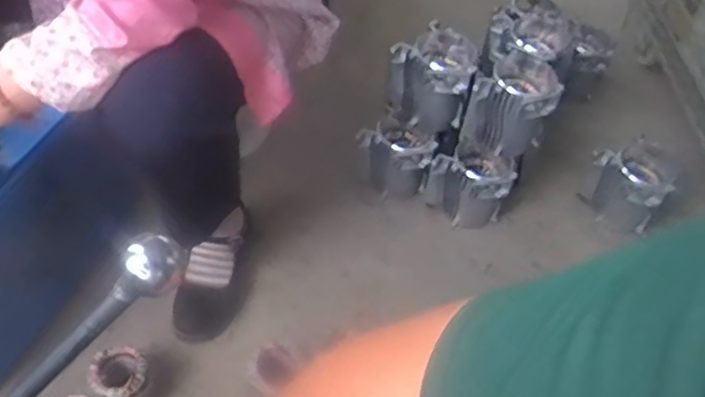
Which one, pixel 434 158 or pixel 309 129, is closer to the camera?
pixel 434 158

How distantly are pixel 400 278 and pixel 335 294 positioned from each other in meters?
0.11

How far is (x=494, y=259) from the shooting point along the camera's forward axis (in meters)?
1.10

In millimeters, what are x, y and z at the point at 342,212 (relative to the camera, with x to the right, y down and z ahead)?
(-16, 23, 1131)

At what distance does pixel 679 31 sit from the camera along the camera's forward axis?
117.5cm

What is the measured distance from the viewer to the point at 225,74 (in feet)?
2.50

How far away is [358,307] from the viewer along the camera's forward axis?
3.400 ft

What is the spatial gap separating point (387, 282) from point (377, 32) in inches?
30.27

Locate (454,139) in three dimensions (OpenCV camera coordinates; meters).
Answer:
(0.169, -0.098, 1.110)

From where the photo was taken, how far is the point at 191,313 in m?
1.00

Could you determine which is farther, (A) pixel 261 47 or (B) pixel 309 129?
(B) pixel 309 129

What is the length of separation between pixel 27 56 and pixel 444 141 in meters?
0.66

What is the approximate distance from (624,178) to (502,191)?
0.658 feet

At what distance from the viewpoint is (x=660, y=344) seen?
0.796ft

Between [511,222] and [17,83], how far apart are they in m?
0.79

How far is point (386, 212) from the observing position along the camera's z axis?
3.693 feet

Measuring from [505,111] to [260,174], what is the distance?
0.42 meters

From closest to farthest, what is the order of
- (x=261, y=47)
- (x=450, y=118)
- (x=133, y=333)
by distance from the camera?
(x=261, y=47), (x=133, y=333), (x=450, y=118)

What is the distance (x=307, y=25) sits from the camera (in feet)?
2.97

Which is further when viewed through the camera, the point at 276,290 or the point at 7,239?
the point at 276,290

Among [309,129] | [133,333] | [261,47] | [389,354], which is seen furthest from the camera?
[309,129]

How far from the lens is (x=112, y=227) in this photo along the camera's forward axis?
0.94 metres

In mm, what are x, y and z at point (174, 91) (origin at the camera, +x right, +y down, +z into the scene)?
(-196, -117, 733)
